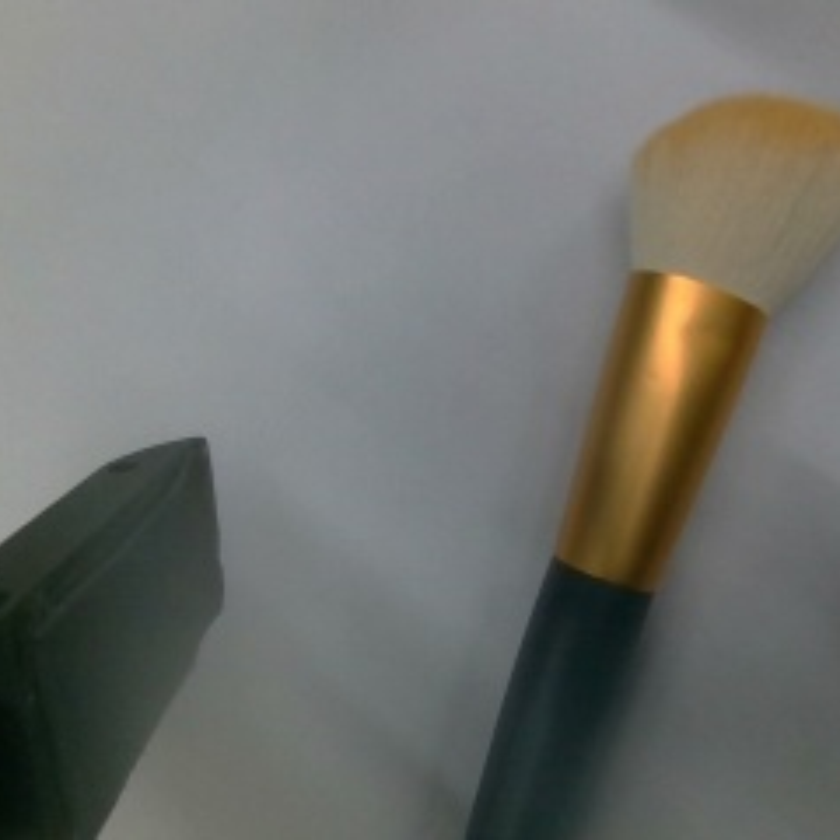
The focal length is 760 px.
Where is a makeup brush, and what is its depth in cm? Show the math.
Pixel: (757, 169)
Edges: (497, 723), (790, 98)
Apparent size = √((790 − 497)² + (723 − 98)²) = 690 px
True size ≈ 10.3 cm
Depth = focal length × true size ÷ apparent size = 760 × 10.3 ÷ 690 = 11.3 cm
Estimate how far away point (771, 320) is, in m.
0.126
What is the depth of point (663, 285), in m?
0.114
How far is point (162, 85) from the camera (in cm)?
14.7
